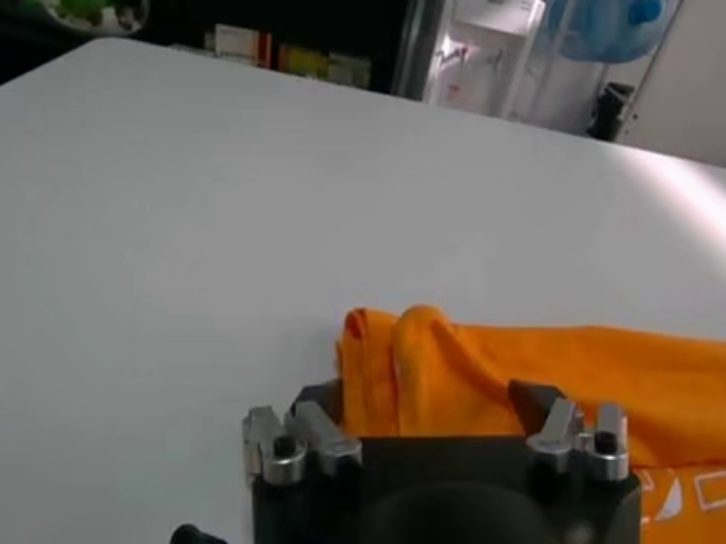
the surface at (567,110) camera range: 1.867 m
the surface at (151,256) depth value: 0.285 m
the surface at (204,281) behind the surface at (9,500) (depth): 0.105 m
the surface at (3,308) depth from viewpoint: 0.239 m
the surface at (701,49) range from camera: 1.757 m
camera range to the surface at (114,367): 0.221 m
